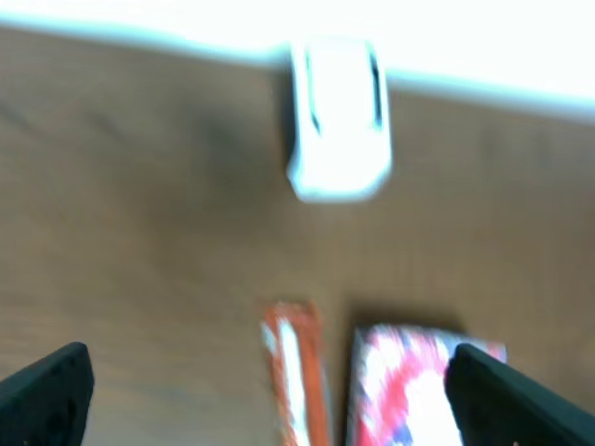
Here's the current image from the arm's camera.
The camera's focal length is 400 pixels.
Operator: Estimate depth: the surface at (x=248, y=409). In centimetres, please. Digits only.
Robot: 32.2
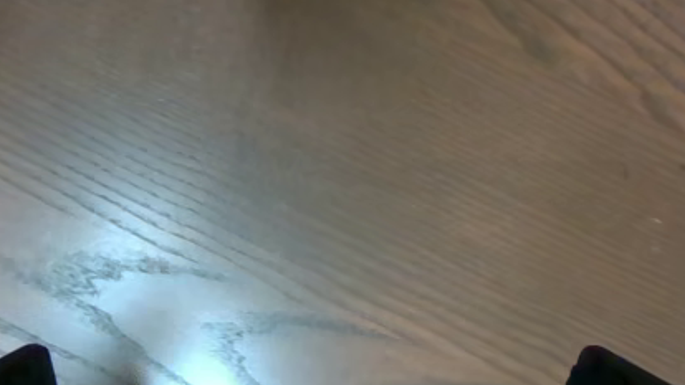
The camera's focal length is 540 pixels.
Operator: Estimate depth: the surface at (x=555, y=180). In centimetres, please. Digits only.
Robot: 32.6
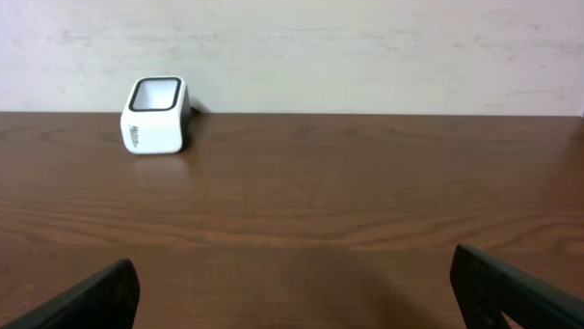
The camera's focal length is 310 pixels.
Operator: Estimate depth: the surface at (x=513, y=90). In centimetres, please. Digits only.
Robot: 57.5
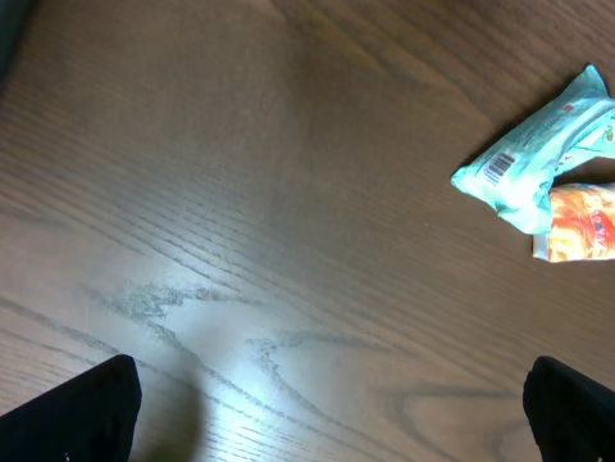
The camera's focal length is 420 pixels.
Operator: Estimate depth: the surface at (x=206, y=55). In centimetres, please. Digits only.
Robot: 27.2
